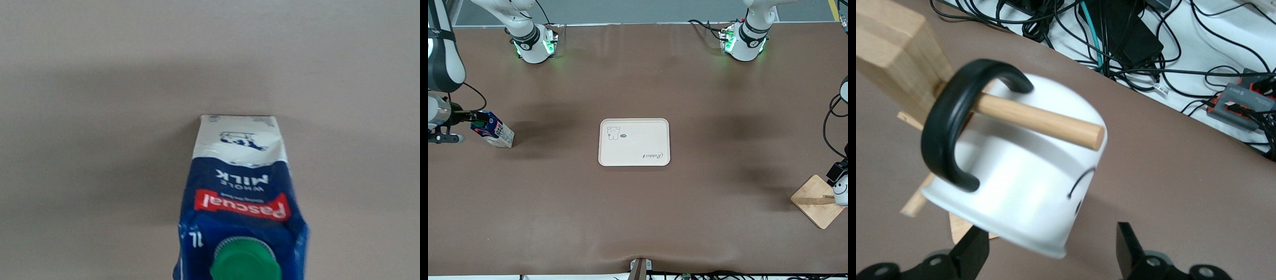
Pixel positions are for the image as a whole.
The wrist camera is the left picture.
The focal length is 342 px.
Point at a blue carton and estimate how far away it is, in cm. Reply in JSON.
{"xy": [242, 246], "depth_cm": 17.3}
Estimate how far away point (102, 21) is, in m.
0.31
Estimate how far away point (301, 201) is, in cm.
39.0
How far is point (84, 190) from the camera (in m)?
0.38
